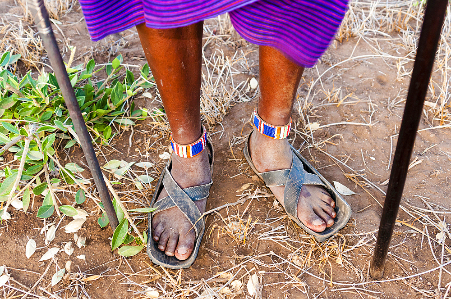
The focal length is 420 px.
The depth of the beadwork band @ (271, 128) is 0.752m.
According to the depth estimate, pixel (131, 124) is 0.937m from the camera.
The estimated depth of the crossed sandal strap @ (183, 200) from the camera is 0.760m.
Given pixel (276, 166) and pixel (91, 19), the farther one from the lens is pixel (276, 166).
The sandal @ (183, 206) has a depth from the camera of 0.755m.
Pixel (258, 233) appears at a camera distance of 0.756m.
